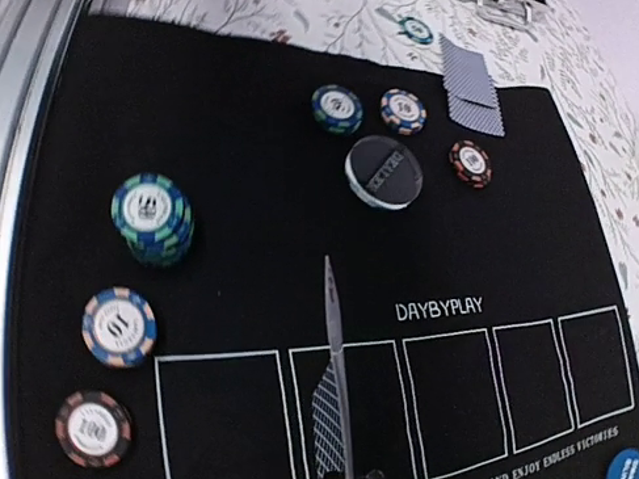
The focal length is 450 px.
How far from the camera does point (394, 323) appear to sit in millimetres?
285

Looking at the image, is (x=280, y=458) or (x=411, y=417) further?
(x=411, y=417)

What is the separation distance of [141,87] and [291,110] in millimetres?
112

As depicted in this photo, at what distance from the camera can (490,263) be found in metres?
0.331

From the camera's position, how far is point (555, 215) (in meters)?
0.371

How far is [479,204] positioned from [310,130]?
0.150 m

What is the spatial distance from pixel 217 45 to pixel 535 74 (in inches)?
15.27

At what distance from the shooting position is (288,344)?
256 millimetres

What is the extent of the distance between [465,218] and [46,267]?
0.297 m

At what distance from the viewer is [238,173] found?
0.948 ft

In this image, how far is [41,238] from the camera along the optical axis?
22.9cm

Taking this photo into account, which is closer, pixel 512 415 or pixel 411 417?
pixel 411 417

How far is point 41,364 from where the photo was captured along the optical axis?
20.3 cm

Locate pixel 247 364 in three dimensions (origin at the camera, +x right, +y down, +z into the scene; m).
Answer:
(-0.041, 0.070, 0.243)

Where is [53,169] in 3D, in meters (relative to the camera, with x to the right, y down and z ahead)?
(-0.167, -0.045, 0.245)

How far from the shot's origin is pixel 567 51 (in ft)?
1.831

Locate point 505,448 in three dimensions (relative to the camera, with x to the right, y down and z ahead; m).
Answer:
(0.130, 0.147, 0.273)

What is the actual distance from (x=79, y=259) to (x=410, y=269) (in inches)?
8.41

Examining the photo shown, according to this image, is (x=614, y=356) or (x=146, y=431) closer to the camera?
(x=146, y=431)

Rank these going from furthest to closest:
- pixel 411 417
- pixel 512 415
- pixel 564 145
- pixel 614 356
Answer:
pixel 564 145 → pixel 614 356 → pixel 512 415 → pixel 411 417

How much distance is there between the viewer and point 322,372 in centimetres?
25.6

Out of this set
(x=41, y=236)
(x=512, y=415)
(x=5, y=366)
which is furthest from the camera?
(x=512, y=415)

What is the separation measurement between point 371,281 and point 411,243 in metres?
0.045
